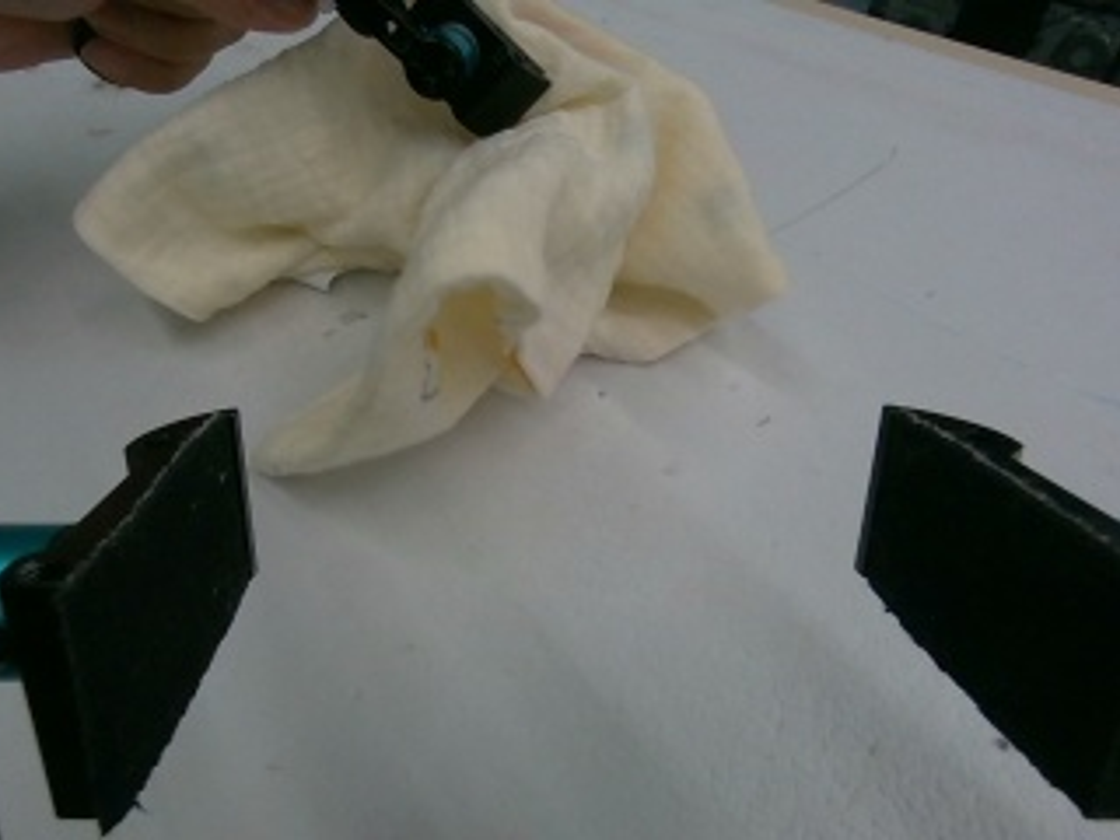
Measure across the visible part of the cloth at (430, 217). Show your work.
Physical span: about 16.3 cm
Endpoints: (186, 317), (708, 105)
Span in the image = sqrt((708 - 186)^2 + (317 - 105)^2) = 563 px
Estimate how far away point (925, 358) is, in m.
0.22
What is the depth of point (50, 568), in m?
0.07
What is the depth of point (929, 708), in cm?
14.9
